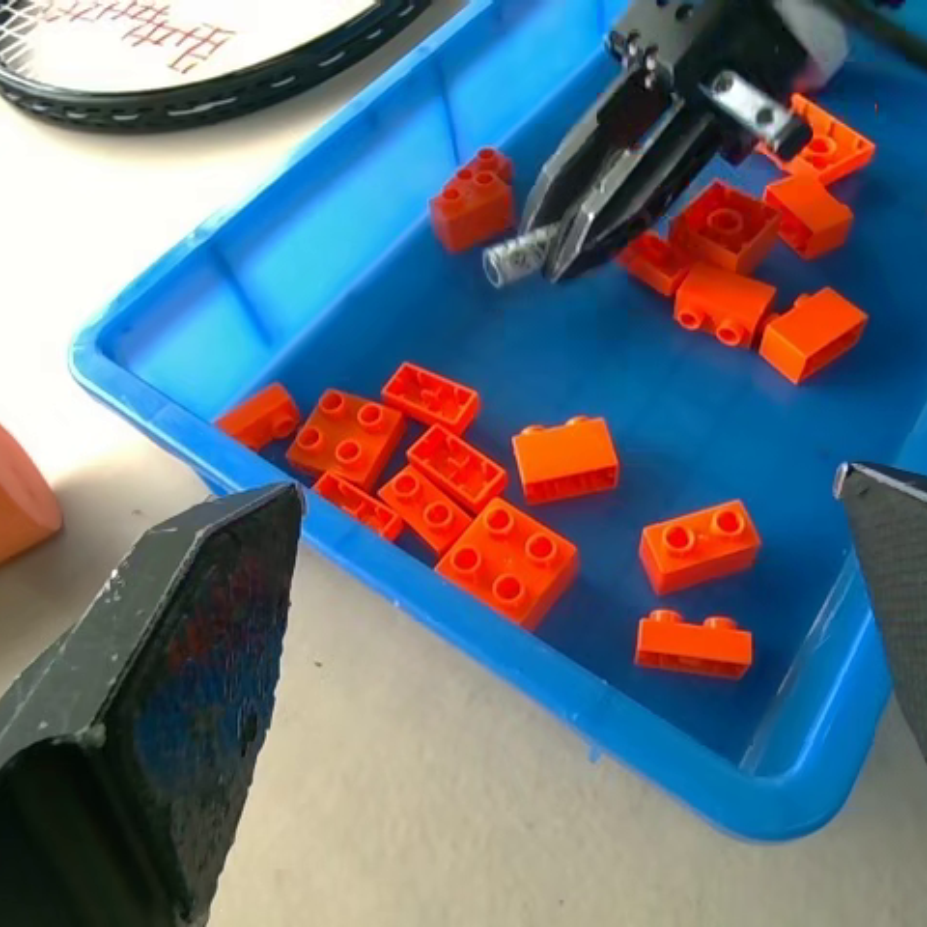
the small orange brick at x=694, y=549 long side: 3.2 centimeters
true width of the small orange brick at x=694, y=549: 1.9 centimeters
